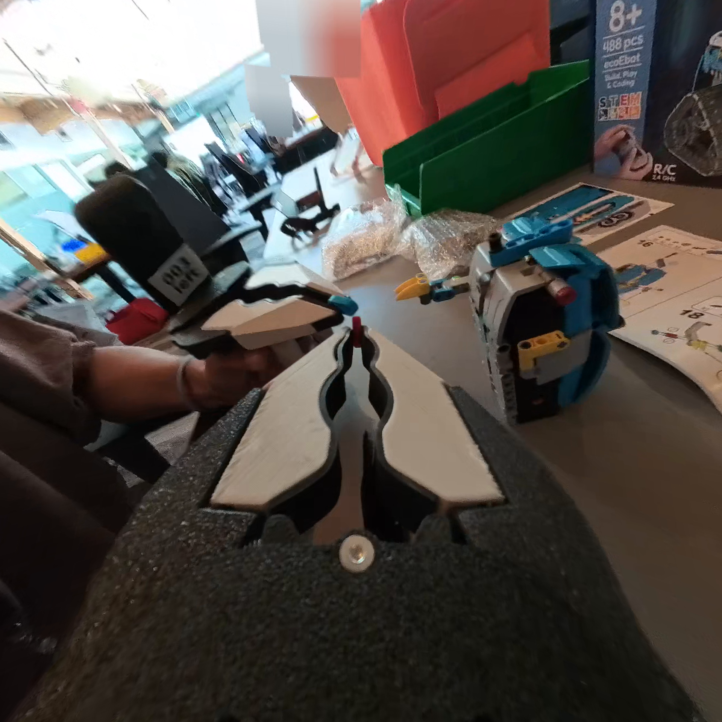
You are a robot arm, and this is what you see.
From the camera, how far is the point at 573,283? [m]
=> approx. 0.139 meters
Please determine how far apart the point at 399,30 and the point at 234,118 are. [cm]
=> approx. 576.7 centimeters
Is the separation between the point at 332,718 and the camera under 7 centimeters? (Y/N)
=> Y
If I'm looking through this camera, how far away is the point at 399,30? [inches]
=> approx. 18.6 inches
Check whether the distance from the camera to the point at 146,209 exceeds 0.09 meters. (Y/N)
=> Y
